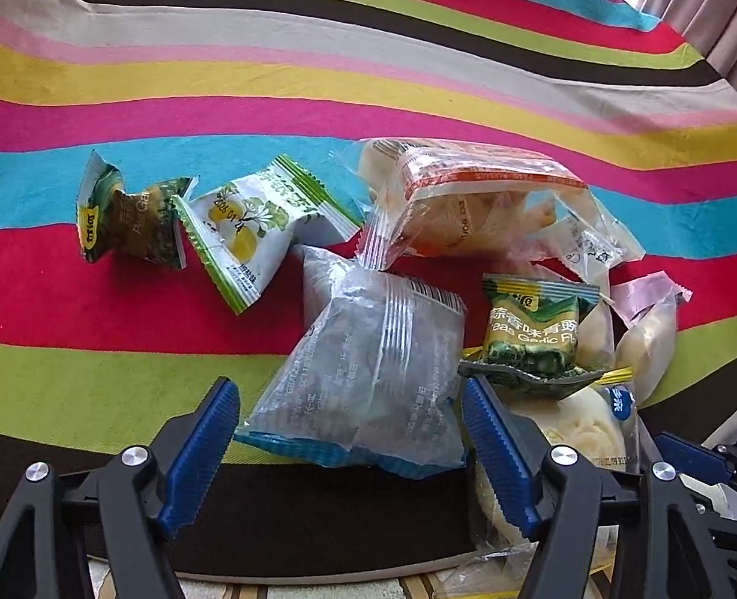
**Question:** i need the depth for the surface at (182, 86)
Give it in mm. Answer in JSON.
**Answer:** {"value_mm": 201}

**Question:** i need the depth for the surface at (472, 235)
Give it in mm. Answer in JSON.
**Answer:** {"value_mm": 139}

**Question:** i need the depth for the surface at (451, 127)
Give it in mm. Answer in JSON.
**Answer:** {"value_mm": 241}

